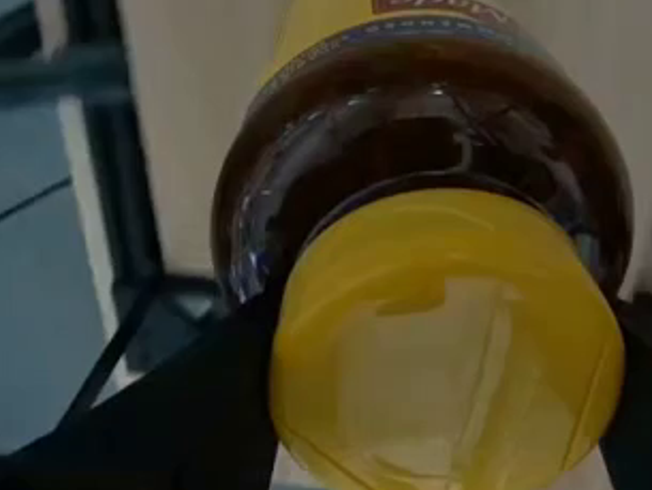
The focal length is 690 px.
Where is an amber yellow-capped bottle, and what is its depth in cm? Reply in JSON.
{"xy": [426, 202], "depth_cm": 8.9}
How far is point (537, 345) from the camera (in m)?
0.086
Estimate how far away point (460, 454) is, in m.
0.092
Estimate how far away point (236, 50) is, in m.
0.240
